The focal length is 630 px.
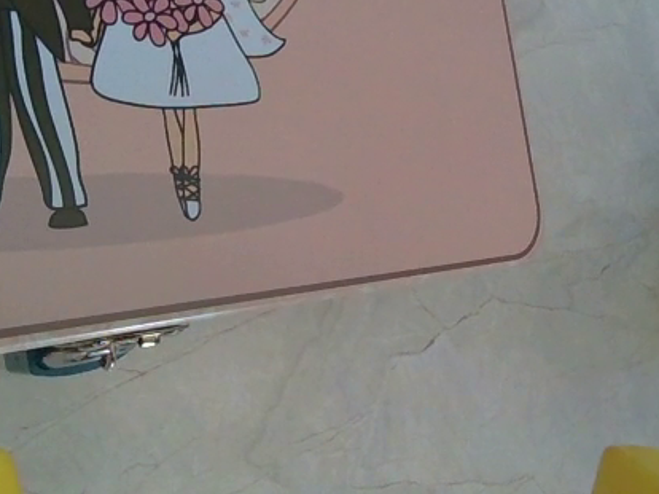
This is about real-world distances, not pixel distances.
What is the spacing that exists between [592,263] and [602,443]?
95 millimetres

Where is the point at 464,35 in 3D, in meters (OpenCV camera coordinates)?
(0.037, -0.058, 0.172)

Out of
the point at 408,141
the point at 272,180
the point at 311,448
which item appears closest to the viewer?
the point at 272,180

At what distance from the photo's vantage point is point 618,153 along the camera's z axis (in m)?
0.376

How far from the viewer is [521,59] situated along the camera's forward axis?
33.3 centimetres

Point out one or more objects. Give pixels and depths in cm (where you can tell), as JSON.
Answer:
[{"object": "padlock", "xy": [96, 351]}, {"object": "tin", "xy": [406, 99], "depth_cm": 15.7}]

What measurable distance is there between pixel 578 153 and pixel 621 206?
0.046m

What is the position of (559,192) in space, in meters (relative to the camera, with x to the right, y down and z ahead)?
(0.122, -0.029, 0.337)

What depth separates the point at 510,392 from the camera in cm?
29.4

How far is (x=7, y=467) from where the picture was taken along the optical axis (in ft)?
0.289

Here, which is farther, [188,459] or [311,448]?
[311,448]

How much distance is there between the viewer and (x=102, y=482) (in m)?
0.184

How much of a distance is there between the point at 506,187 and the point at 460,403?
132 millimetres

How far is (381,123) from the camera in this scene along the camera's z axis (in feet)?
0.494

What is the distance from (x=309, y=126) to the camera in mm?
138

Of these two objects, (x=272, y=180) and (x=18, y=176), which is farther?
(x=272, y=180)

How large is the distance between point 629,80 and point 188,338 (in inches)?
12.95

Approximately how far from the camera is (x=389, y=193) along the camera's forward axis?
149 mm
